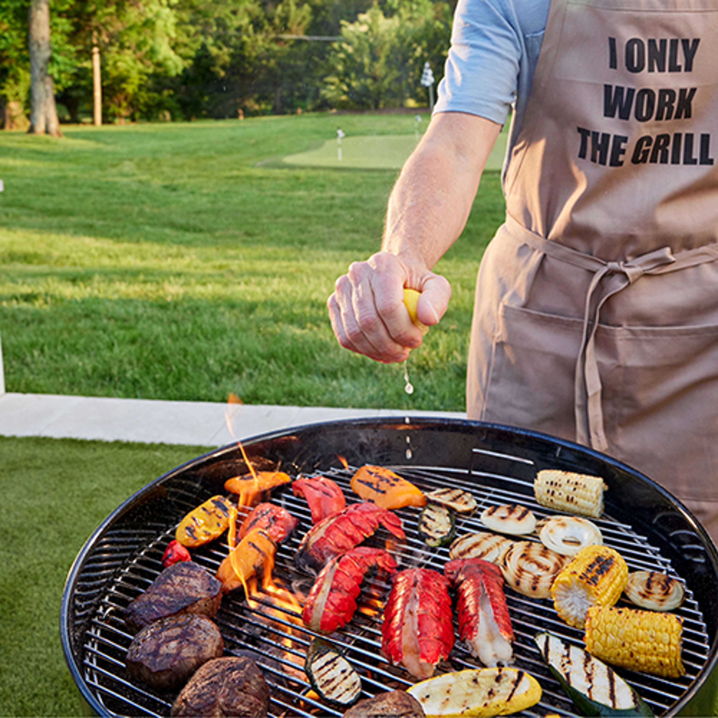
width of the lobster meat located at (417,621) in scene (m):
0.067
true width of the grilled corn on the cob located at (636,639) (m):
0.055
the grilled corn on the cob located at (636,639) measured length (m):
0.092
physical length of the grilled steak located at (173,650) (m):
0.094
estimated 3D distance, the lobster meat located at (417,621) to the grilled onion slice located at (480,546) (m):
0.174
